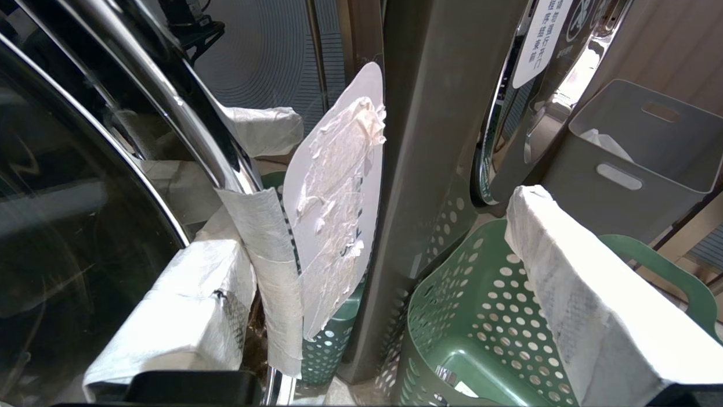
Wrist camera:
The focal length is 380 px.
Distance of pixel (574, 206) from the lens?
Around 81.0 cm.
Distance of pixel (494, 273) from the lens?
Around 49.2 cm.
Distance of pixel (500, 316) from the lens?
Around 50.8 cm.
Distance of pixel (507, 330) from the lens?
Around 51.0 cm.
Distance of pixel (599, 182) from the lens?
Around 75.6 cm.
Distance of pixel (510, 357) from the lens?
Around 52.4 cm.
